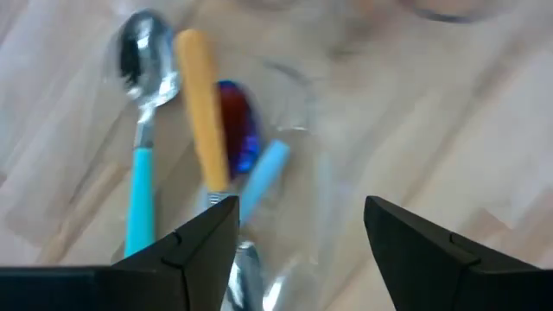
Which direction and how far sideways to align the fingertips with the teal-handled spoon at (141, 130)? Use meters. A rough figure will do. For the teal-handled spoon at (141, 130): 0.11 m to the left.
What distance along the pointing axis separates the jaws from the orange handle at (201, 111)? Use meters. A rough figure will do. Roughly 0.08 m.
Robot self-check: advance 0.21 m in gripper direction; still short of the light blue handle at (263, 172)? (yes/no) No.
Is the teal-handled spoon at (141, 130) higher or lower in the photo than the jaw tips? The teal-handled spoon at (141, 130) is higher in the photo.
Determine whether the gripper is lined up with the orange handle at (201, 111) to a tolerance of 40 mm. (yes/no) No.
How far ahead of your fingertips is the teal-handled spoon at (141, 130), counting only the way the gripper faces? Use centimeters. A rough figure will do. Approximately 9 cm.
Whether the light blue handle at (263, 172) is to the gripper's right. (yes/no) No.
